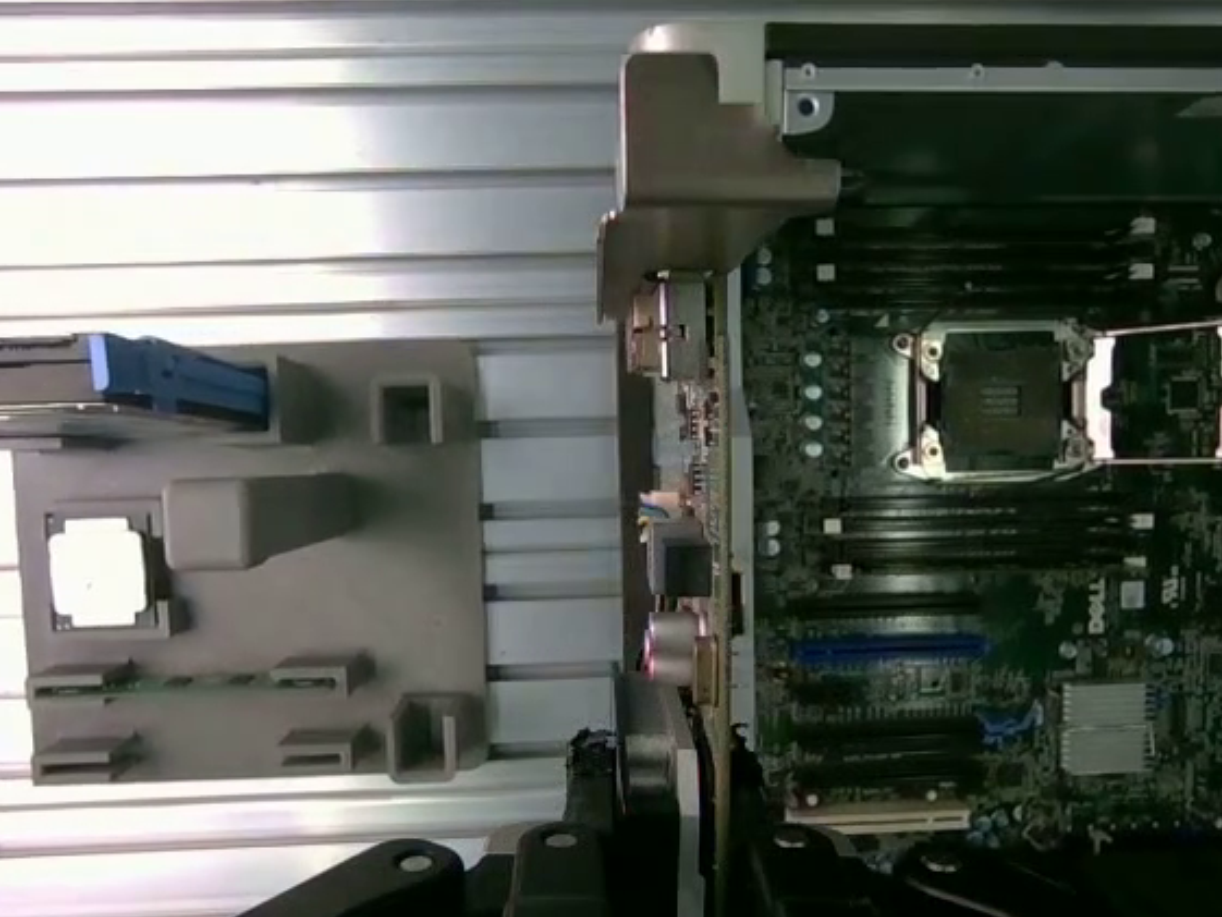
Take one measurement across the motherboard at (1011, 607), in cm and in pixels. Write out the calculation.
True size ≈ 30.5 cm
Edge pixels: (1011, 210), (1011, 844)
Size in the image = 844 − 210 = 634 px
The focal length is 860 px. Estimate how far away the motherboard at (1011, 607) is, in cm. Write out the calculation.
Depth = focal length × true size ÷ size in the image = 860 × 30.5 ÷ 634 = 41.4 cm
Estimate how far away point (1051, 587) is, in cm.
41.2
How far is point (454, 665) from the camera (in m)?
0.418
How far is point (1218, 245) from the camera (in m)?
0.404
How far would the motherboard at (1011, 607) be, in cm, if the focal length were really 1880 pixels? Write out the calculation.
Depth = focal length × true size ÷ size in the image = 1880 × 30.5 ÷ 634 = 90.4 cm
